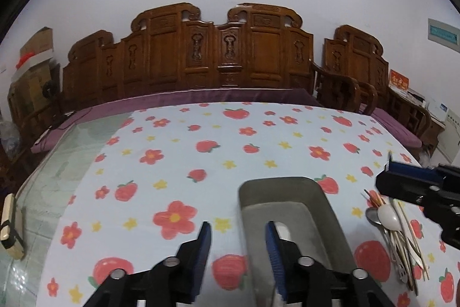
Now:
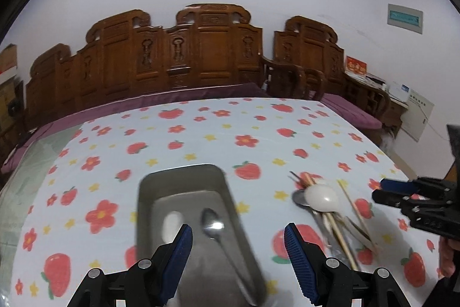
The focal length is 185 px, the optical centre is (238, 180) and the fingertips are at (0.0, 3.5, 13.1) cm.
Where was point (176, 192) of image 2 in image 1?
[263, 201]
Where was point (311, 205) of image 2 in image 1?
[382, 223]
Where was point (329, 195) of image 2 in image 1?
[395, 215]
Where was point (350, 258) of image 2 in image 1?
[409, 273]
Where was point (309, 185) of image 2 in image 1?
[380, 204]
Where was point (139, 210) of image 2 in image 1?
[242, 221]
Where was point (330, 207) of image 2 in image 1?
[396, 226]
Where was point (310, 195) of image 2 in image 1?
[382, 214]
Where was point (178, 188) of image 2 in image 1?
[267, 197]
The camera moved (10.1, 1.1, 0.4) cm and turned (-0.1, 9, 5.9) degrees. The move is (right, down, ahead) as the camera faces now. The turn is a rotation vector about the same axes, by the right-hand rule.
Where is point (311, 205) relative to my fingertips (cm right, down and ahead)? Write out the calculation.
In image 1: (382, 223)
Lens distortion: too large to triangulate
Depth ≈ 27.3 cm
Right of the camera ≈ 11.4 cm
Down from the camera ≈ 3.9 cm
From the fingertips = (right, down, depth) - fingertips = (11.4, 3.9, 27.3) - (0.0, 3.5, 13.1) = (11.4, 0.4, 14.2) cm
Is that point where the fingertips would close? no
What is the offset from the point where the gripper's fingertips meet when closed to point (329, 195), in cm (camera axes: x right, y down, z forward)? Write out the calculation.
In image 1: (395, 215)
Lens distortion: too large to triangulate
Depth ≈ 26.8 cm
Right of the camera ≈ 14.4 cm
Down from the camera ≈ 2.4 cm
From the fingertips = (right, down, depth) - fingertips = (14.4, 2.4, 26.8) - (0.0, 3.5, 13.1) = (14.4, -1.1, 13.7) cm
Is that point where the fingertips would close? no
